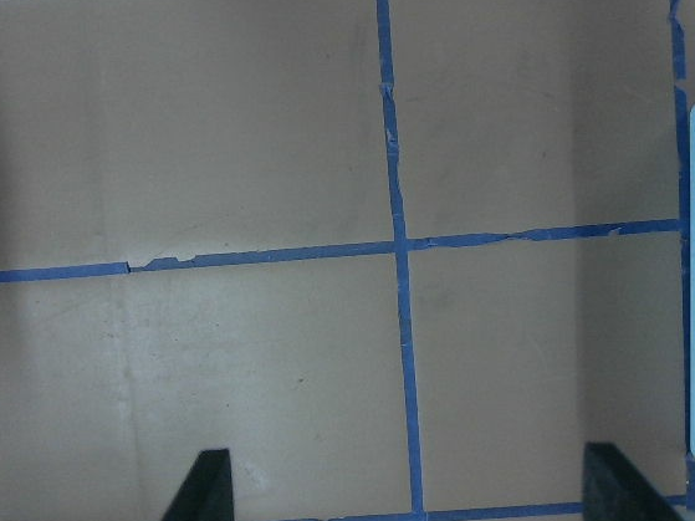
What depth does the camera see the point at <80, 307> at? Roughly is fine.
=> 20 inches
What's the distance to the point at <413, 119> from the camera position? Roughly is fine.
=> 18 inches
At what distance from the camera does the point at <541, 372> appear? Roughly is fine.
=> 19 inches
